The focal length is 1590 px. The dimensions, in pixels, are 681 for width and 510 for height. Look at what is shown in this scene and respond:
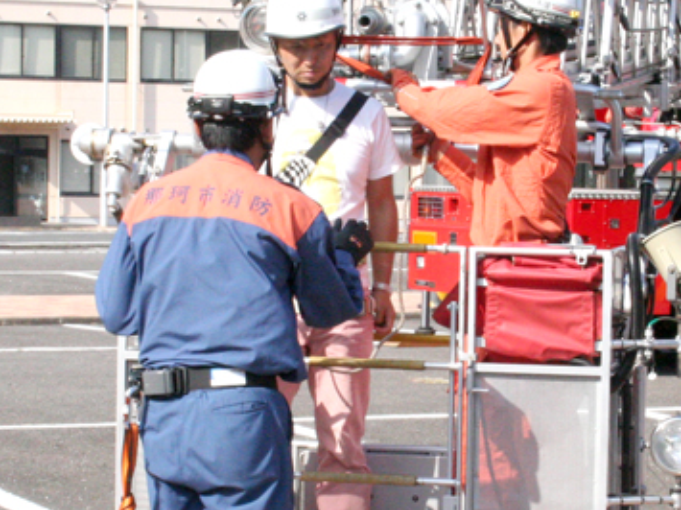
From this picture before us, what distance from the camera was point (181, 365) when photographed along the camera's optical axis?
14.2 ft

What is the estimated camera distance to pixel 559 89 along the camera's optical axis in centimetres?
537

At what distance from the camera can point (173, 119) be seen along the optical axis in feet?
163

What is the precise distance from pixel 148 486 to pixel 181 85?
1748 inches

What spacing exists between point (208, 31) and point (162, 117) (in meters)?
2.98

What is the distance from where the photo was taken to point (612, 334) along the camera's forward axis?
5.07 metres

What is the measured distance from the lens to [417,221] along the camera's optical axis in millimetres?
14778

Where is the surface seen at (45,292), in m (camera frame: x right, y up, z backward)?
(-3.91, -0.50, -21.53)

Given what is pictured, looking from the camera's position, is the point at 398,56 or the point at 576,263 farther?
the point at 398,56

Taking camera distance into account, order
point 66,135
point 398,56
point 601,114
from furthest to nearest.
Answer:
point 66,135, point 601,114, point 398,56

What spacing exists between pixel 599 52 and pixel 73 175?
37652 mm

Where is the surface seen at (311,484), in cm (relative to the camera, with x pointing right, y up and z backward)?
(-9, -76, -529)

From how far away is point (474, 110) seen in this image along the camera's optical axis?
529cm

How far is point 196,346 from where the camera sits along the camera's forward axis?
4.31 meters

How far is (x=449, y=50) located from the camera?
10.3m

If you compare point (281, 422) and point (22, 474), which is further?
point (22, 474)

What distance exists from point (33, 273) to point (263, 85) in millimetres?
20540

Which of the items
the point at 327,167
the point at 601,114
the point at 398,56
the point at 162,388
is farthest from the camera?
the point at 601,114

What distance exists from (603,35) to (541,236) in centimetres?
720

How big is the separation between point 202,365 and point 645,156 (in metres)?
5.85

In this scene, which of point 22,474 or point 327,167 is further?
point 22,474

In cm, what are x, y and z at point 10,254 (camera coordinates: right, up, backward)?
(-599, 2, -2956)

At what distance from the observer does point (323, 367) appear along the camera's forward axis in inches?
192
